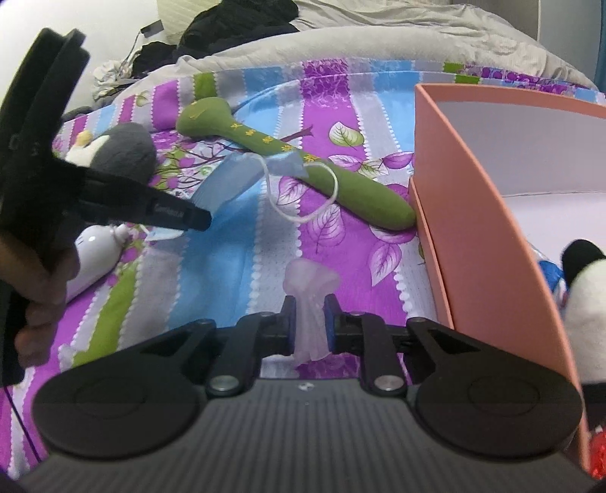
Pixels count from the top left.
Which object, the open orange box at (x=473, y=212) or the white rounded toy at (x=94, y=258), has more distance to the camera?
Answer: The white rounded toy
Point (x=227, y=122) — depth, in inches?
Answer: 15.4 inches
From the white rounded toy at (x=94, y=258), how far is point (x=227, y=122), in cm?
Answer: 26.9 centimeters
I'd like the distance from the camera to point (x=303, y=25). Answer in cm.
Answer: 70.0 centimeters
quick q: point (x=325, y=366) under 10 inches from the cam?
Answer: Yep
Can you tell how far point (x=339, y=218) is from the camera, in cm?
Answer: 26.2 centimeters
